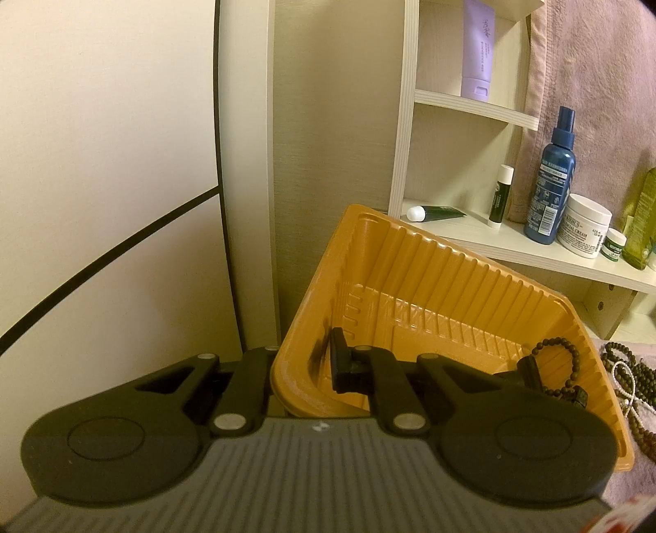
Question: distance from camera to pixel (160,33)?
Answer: 19.3 cm

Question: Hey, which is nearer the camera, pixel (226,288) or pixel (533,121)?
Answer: pixel (533,121)

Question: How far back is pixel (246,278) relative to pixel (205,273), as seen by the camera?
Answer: 7.4 cm

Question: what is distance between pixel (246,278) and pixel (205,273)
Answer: 8.3 cm

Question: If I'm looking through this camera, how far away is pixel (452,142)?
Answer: 30.6 cm

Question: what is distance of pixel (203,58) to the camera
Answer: 26.4 cm

